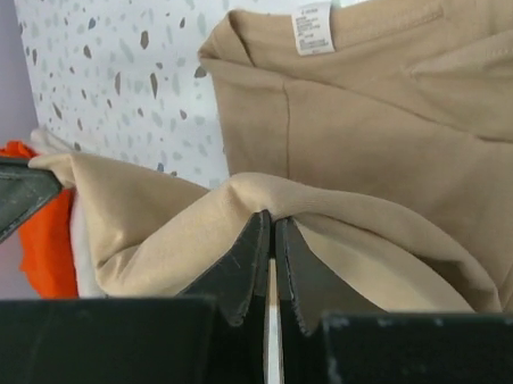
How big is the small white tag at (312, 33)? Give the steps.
Physical size ≈ 3.3 cm
Endpoints: (310, 4), (314, 54)
Size in pixels = √((314 - 310)² + (54 - 4)²) = 50 px
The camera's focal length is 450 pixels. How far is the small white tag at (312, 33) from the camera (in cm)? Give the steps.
Distance = focal length × physical size / size in pixels = 450 × 3.3 / 50 = 29.7 cm
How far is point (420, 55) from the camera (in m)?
0.260
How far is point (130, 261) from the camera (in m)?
0.198
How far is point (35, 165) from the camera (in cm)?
23.6
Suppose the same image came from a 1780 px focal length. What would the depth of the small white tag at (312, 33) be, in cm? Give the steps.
Distance = focal length × physical size / size in pixels = 1780 × 3.3 / 50 = 117.5 cm
